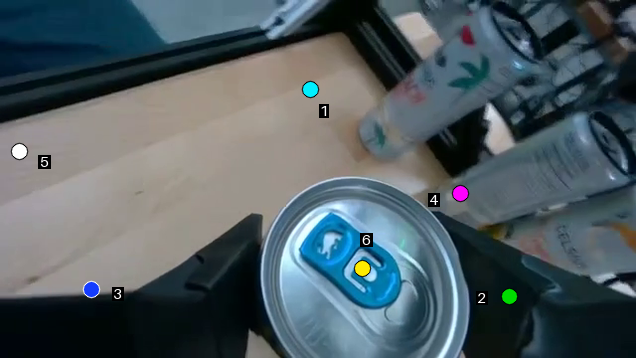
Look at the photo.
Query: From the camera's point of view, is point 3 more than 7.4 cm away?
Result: Yes
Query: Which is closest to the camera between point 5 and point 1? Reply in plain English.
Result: Point 5 is nearer the lens.
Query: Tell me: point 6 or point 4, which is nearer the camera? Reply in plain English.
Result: Point 6, by the look of it.
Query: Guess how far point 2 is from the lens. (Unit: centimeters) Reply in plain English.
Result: Depth: 6.4 cm.
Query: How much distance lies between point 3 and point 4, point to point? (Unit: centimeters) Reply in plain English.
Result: My estimate is 27.5 cm.
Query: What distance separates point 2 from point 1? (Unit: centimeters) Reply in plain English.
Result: Close to 26.0 cm.
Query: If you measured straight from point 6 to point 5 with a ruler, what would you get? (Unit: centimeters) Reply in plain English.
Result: It's about 21.0 cm.
